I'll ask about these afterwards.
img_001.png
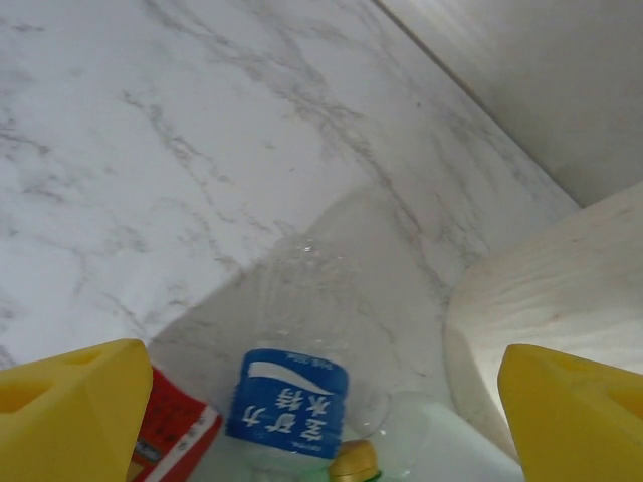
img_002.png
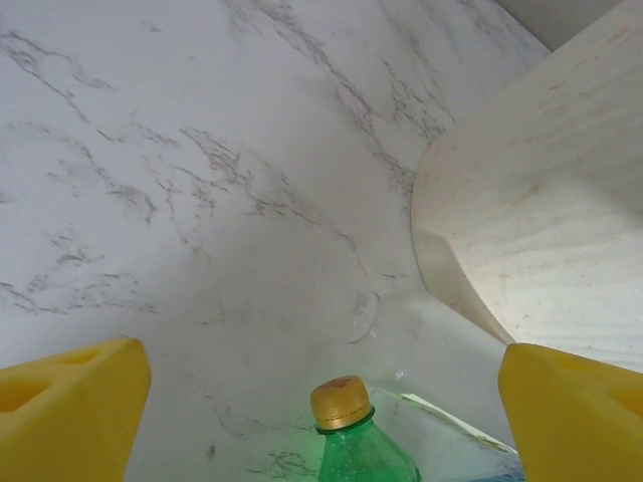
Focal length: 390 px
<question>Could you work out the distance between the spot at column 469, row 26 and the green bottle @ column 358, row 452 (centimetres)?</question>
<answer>40.7 centimetres.</answer>
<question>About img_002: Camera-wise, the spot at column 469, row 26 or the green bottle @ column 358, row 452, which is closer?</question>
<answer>The green bottle @ column 358, row 452.</answer>
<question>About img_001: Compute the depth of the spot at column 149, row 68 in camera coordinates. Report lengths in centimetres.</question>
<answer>29.3 centimetres.</answer>
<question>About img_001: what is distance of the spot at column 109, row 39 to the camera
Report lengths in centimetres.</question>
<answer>28.5 centimetres.</answer>
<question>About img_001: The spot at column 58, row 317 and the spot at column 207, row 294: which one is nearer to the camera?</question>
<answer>The spot at column 58, row 317.</answer>
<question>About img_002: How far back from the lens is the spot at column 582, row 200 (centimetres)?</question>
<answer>18.2 centimetres.</answer>
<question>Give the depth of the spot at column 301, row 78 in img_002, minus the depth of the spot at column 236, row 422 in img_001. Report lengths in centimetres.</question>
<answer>8.7 centimetres.</answer>
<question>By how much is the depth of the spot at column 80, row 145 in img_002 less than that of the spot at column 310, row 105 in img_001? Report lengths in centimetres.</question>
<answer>15.6 centimetres.</answer>
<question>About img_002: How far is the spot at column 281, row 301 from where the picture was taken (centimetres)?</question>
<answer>23.7 centimetres.</answer>
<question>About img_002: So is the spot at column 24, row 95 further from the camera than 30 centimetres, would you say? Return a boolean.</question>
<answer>False</answer>
